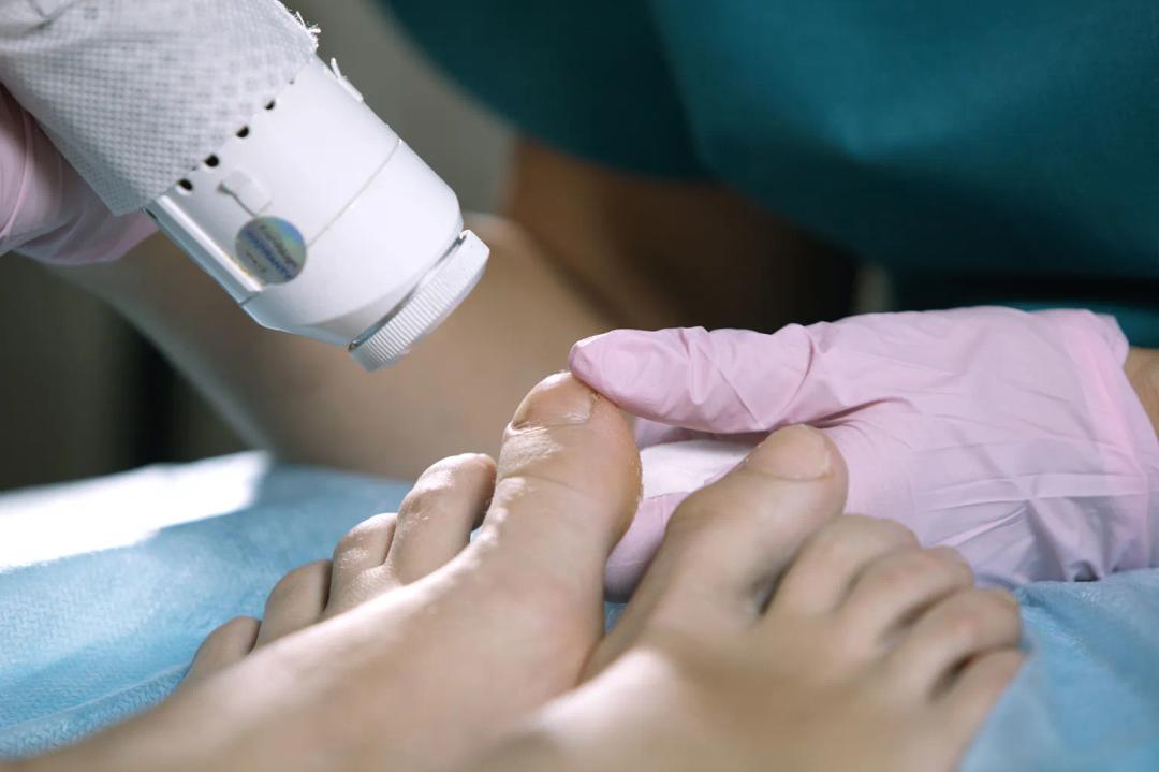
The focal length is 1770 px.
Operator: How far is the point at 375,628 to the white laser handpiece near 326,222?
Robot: 11.3 centimetres
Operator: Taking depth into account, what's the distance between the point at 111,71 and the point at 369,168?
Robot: 7.3 centimetres
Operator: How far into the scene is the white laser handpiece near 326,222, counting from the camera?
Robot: 48.2 centimetres
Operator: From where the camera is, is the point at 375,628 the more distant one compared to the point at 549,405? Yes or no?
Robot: no
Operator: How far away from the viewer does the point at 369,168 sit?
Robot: 48.9 centimetres
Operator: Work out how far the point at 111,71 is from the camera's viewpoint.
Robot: 47.3 centimetres
